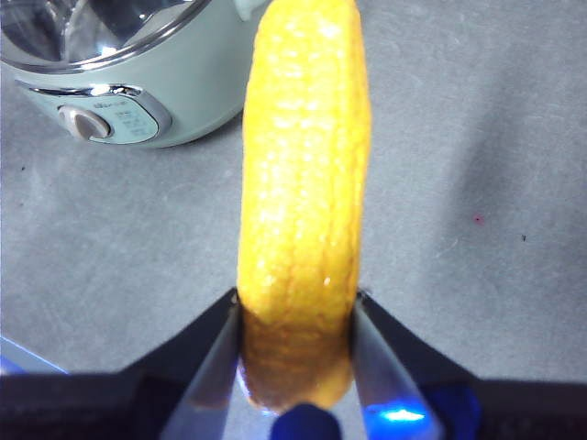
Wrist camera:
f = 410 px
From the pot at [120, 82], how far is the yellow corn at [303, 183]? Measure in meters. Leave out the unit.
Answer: 0.248
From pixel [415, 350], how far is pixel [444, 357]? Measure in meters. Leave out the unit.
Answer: 0.006
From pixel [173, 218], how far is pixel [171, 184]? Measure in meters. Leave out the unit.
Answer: 0.035
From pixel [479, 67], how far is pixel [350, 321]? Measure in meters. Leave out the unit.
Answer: 0.350
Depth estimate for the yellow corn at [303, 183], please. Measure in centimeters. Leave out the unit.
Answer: 10.7
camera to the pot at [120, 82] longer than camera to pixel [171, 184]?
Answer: no
